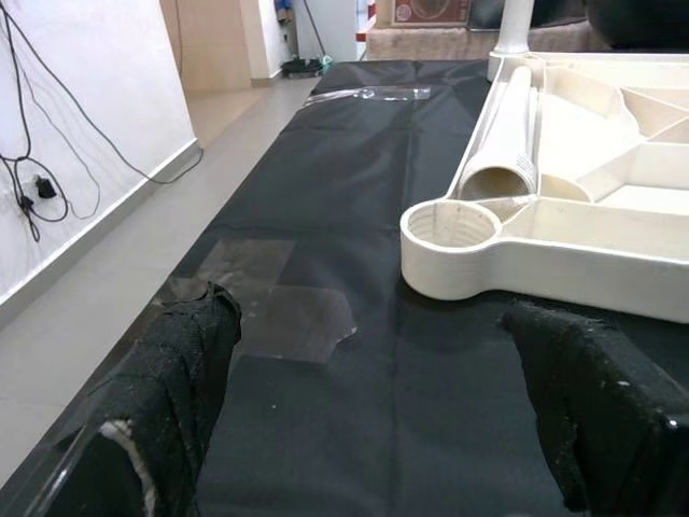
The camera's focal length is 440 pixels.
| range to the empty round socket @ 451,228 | 10.4 in. |
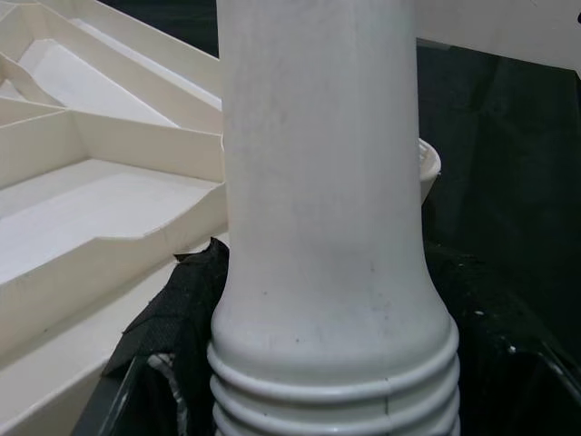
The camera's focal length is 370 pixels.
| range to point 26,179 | 8.2 in. |
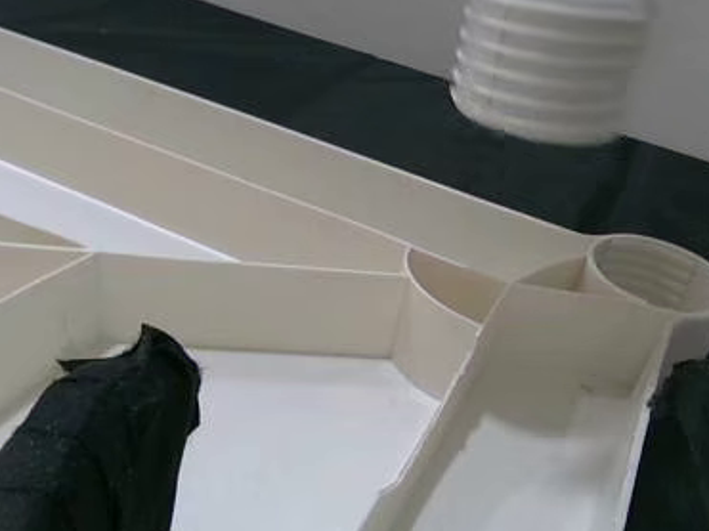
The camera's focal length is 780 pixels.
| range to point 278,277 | 9.5 in. |
